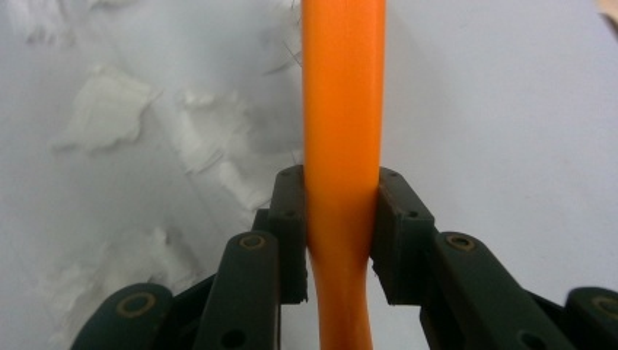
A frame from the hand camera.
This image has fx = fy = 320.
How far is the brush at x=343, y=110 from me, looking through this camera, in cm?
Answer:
8.3 centimeters
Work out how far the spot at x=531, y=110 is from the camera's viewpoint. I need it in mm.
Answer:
206 millimeters
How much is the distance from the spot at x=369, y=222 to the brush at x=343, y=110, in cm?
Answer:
3.3 centimeters
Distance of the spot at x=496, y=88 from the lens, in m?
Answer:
0.204 meters
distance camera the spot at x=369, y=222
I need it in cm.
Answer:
9.2 centimeters
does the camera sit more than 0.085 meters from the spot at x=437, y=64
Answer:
yes
